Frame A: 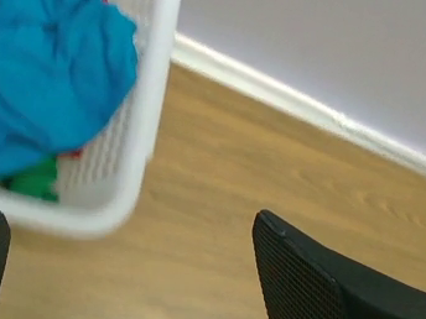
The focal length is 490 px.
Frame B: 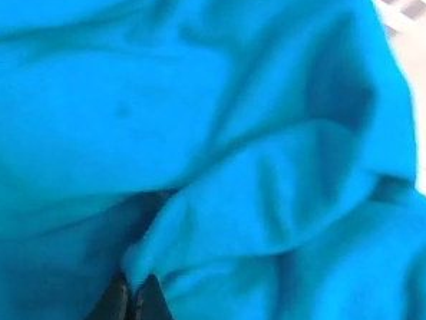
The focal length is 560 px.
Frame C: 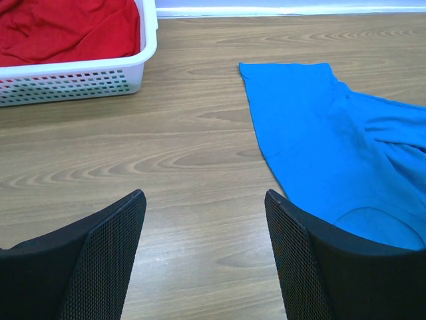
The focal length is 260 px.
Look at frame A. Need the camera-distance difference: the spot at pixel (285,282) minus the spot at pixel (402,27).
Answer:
About -34 cm
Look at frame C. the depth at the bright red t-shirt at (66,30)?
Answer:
About 40 cm
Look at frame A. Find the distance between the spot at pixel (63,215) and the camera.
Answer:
About 28 cm
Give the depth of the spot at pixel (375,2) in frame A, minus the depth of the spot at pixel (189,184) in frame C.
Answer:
7 cm
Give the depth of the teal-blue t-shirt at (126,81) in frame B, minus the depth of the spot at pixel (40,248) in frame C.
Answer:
7 cm
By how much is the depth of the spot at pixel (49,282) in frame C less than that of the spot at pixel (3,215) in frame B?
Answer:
6 cm
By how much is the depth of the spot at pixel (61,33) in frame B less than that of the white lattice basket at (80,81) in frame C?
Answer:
22 cm
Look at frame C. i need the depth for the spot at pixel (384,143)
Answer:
About 42 cm
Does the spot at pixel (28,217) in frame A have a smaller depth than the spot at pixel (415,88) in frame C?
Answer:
Yes
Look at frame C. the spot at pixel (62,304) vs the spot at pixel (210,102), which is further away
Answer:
The spot at pixel (210,102)
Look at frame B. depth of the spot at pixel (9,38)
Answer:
About 12 cm
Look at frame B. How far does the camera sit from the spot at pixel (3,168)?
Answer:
About 12 cm
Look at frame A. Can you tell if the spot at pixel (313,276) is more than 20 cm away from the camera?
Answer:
No
